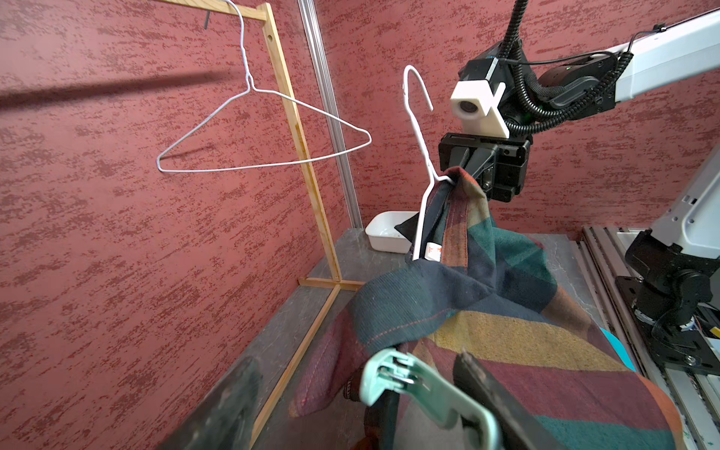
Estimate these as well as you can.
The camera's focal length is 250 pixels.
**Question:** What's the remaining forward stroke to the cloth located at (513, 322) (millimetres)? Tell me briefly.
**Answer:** 101 mm ahead.

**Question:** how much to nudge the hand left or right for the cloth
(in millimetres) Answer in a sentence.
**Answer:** I'd say 140 mm to the right.

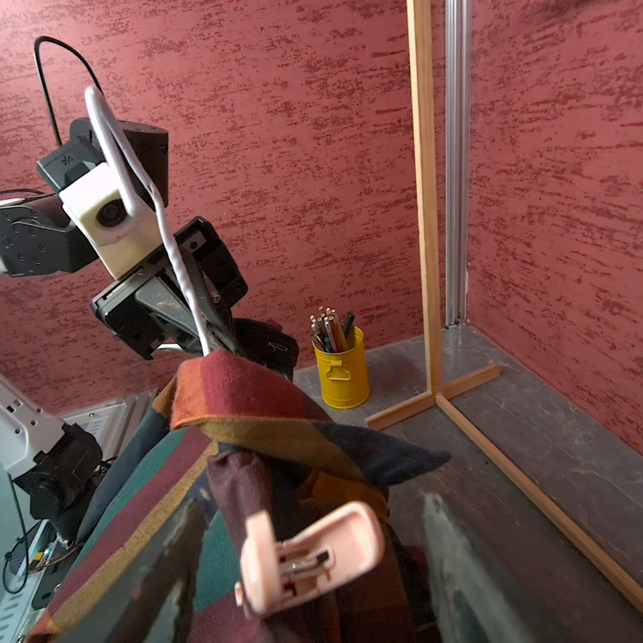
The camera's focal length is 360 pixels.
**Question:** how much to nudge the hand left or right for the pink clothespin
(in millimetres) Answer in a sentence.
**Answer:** I'd say 1 mm to the left.

